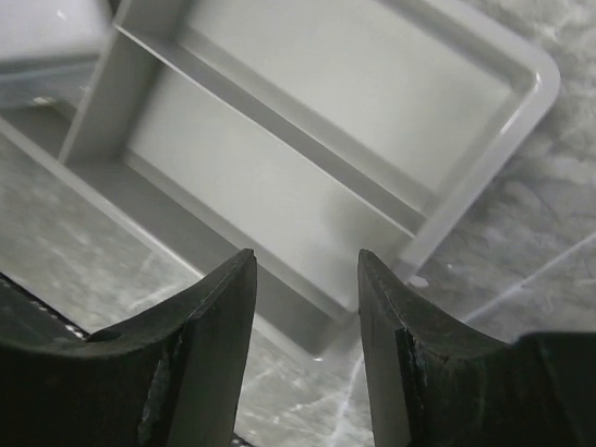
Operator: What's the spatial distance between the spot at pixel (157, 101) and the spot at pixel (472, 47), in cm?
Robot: Close to 14.5 cm.
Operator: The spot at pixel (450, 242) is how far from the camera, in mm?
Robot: It's about 182 mm away.
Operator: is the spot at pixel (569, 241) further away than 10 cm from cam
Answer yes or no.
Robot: Yes.
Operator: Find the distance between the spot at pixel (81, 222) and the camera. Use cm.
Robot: The camera is 24.2 cm from the spot at pixel (81, 222).
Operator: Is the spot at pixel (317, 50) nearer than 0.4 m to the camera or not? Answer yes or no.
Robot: Yes.
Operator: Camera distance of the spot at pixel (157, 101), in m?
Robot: Roughly 0.209 m.
